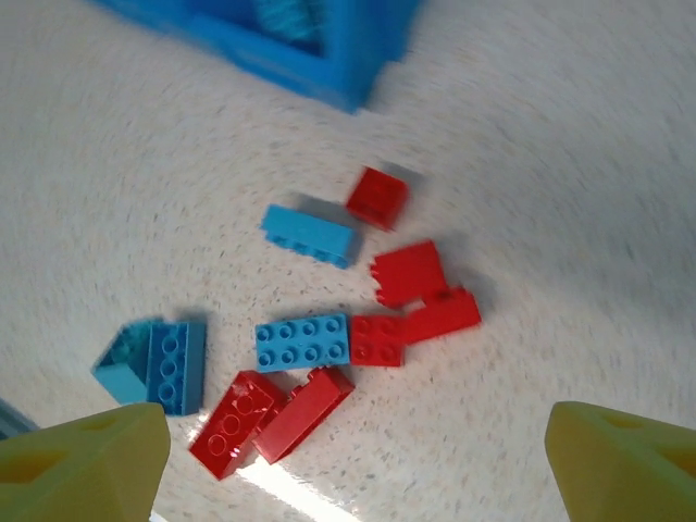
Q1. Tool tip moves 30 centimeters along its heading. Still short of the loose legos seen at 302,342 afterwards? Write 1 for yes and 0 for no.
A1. 0

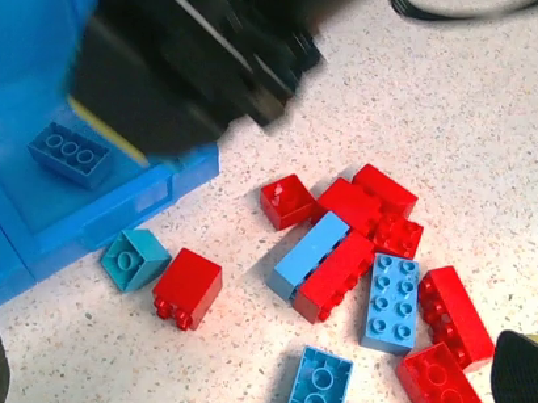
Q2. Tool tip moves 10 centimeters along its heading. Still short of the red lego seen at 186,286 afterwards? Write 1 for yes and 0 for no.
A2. 1

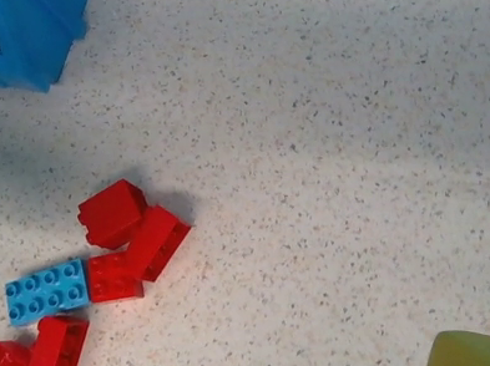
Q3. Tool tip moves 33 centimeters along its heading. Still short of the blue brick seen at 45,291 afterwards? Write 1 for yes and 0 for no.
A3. 0

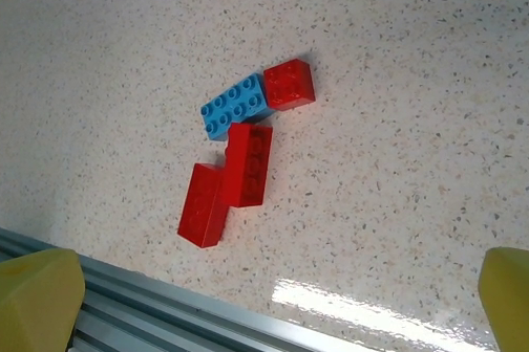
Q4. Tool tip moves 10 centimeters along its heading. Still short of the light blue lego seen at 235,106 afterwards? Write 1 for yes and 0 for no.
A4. 1

